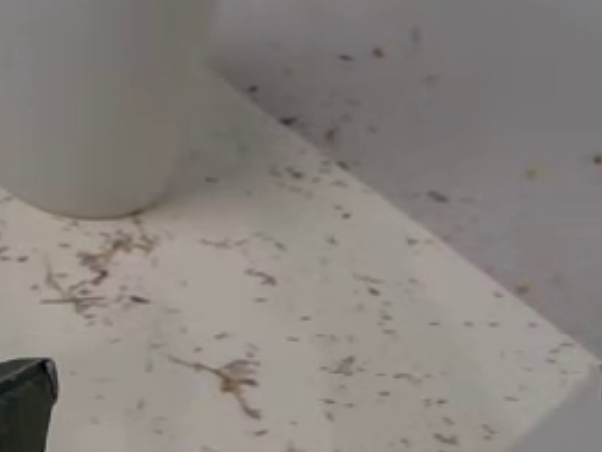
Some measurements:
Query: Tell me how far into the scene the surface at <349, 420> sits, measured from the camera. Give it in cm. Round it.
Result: 29 centimeters
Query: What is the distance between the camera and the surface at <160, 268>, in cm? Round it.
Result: 32 centimeters
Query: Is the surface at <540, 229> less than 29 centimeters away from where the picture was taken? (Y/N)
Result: N
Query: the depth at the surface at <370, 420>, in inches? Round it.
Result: 11 inches
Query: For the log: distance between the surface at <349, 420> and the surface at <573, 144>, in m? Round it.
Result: 0.24 meters
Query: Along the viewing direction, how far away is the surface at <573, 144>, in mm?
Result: 468 millimeters
